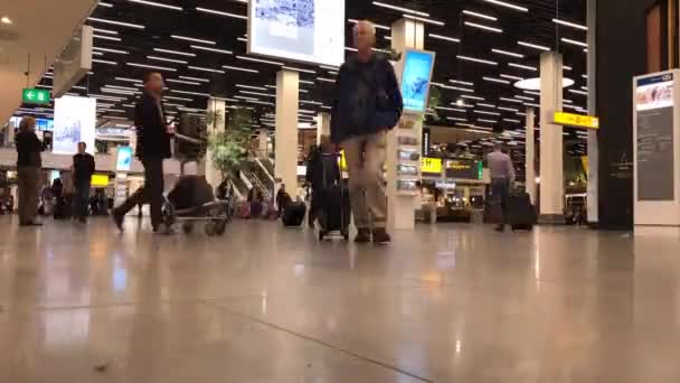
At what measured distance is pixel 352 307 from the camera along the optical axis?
79.7 inches

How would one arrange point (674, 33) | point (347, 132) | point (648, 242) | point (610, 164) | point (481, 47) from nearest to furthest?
point (347, 132) < point (648, 242) < point (674, 33) < point (610, 164) < point (481, 47)

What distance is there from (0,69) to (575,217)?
22880mm

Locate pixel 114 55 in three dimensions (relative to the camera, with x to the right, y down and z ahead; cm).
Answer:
(-833, -502, 2322)

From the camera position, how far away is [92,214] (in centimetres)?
2798

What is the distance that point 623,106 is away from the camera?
1371 centimetres

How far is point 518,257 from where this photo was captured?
4.37 meters

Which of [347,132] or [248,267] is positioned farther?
[347,132]

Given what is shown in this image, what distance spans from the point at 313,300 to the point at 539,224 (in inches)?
836

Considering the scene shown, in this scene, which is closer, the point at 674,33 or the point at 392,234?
the point at 392,234

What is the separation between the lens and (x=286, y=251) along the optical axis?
15.0ft

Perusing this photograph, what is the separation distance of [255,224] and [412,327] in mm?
12976

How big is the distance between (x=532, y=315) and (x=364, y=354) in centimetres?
76

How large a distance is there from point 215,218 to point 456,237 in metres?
3.00

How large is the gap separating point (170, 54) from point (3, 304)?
22.4 meters

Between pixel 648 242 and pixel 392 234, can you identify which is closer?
pixel 648 242

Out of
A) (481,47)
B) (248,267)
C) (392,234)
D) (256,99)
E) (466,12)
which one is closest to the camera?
(248,267)

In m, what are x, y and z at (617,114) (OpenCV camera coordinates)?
(6.12, -1.69, 13.82)

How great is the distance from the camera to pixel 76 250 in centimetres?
442

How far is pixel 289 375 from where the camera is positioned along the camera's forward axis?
122 cm

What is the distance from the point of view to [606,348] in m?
1.48

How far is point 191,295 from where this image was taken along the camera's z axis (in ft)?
7.33

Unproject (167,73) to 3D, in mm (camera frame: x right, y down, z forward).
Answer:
(-7230, -4937, 26281)
